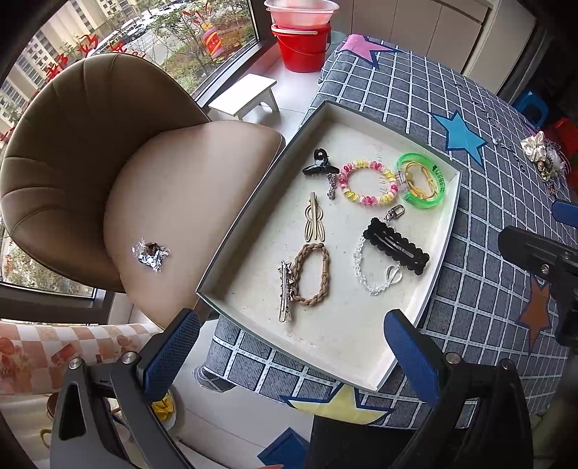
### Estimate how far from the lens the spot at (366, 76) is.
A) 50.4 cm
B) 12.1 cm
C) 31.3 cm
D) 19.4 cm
C

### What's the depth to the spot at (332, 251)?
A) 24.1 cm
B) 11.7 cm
A

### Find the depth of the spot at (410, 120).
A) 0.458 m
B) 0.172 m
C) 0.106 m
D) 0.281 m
D

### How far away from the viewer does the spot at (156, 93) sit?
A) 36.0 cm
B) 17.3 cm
A

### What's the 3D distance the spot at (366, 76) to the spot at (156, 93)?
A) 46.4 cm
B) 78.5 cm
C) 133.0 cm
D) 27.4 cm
A

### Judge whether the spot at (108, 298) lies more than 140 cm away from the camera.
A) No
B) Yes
A

